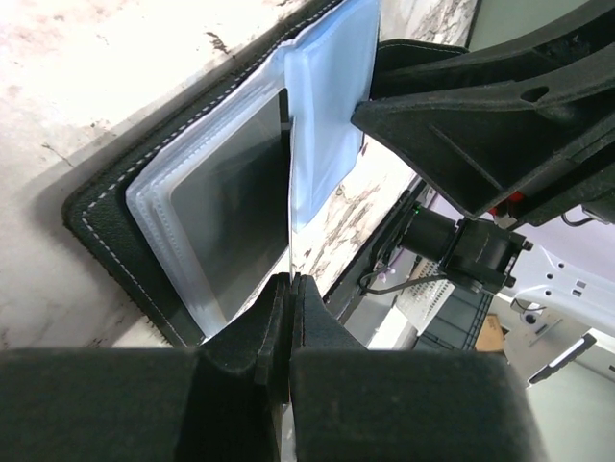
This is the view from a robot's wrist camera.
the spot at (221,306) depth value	0.149 meters
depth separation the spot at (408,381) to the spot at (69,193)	0.054 meters
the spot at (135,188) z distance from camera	0.089 meters
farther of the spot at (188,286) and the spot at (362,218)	The spot at (362,218)
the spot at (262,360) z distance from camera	0.068 meters
